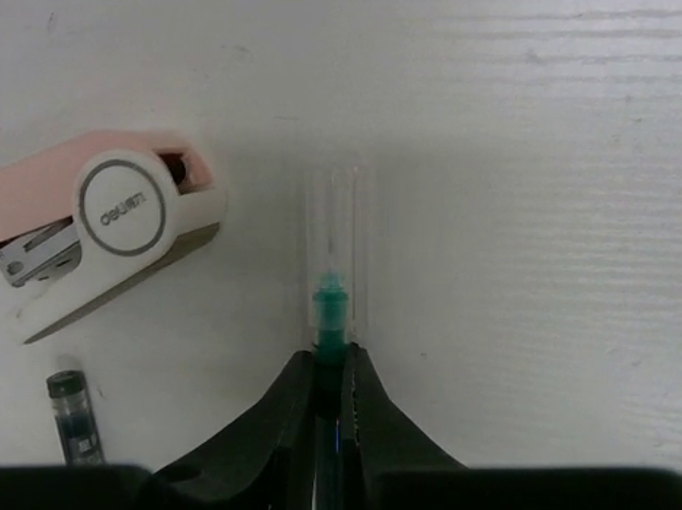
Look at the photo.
- Point (190, 189): less than 7.8 cm from camera?
- Nope
- Distance of point (211, 173) relative to point (174, 446)?
- Around 8.1 cm
- How far are point (337, 25) and point (190, 189) from each other?
- Around 5.1 cm
- Estimate how far from the lens point (211, 173) is.
- Around 14.7 cm
- Work out how far point (331, 257) is from the camera's viewpoint.
- Around 14.5 cm
